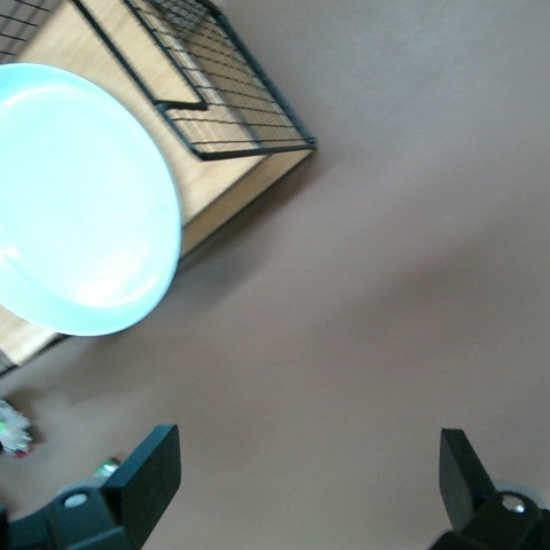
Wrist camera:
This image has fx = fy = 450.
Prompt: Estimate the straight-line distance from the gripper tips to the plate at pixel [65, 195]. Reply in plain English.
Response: The distance separating the plate at pixel [65, 195] from the fingertips is 0.268 meters.

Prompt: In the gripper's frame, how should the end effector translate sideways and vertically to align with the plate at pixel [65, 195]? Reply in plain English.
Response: To line the gripper up with the plate at pixel [65, 195] in its own frame, it should move 0.186 meters to the left and 0.100 meters up.

